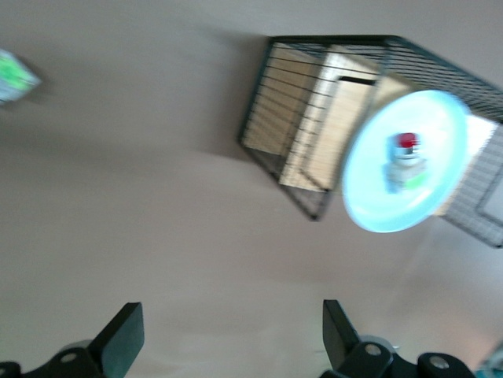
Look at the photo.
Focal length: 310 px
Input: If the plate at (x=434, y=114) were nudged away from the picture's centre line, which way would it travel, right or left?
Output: Right
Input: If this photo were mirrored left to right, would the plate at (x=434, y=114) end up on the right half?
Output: No
